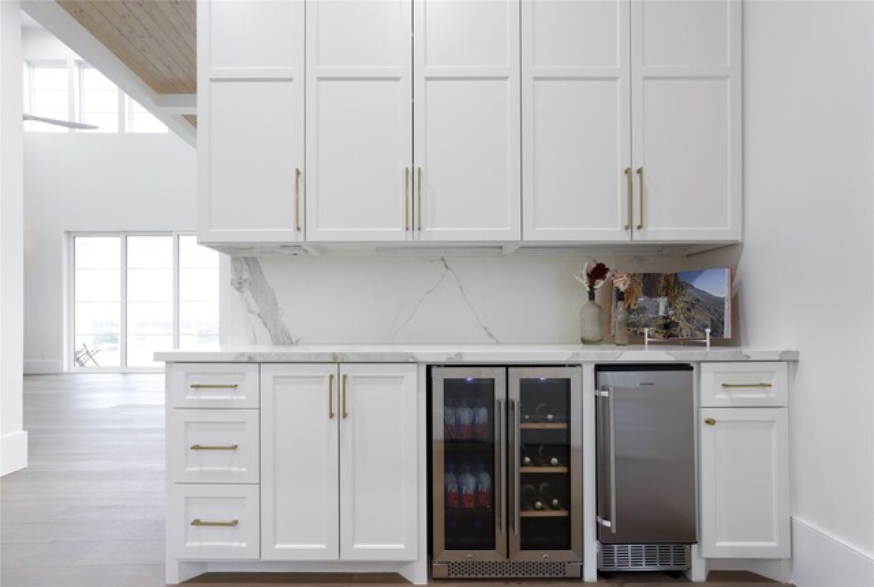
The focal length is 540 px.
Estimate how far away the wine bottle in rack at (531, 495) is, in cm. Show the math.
Endpoints: (530, 483), (530, 511)
Real size ≈ 11.0 cm
Apparent size = 511 - 483 = 28 px
Depth = focal length * real size / apparent size = 540 * 11.0 / 28 = 212.1 cm
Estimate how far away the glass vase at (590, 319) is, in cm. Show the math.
Endpoints: (591, 289), (591, 344)
Real size ≈ 25.6 cm
Apparent size = 344 - 289 = 55 px
Depth = focal length * real size / apparent size = 540 * 25.6 / 55 = 251.3 cm
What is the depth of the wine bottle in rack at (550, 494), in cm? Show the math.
Endpoints: (550, 482), (550, 510)
Real size ≈ 10.8 cm
Apparent size = 510 - 482 = 28 px
Depth = focal length * real size / apparent size = 540 * 10.8 / 28 = 208.3 cm
